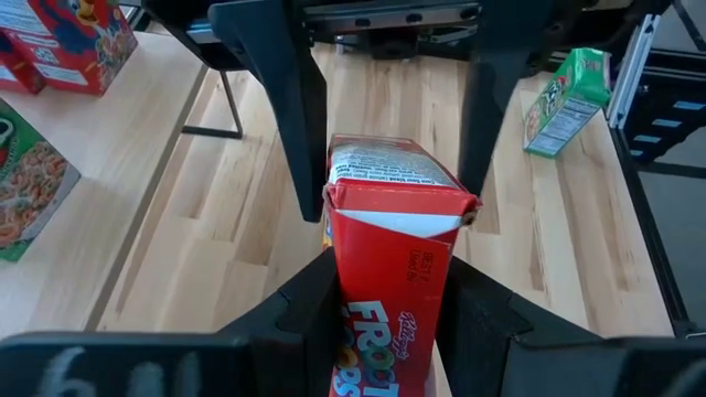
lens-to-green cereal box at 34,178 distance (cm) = 22.8
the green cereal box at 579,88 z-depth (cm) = 40.1
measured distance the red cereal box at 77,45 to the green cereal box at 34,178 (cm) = 11.1
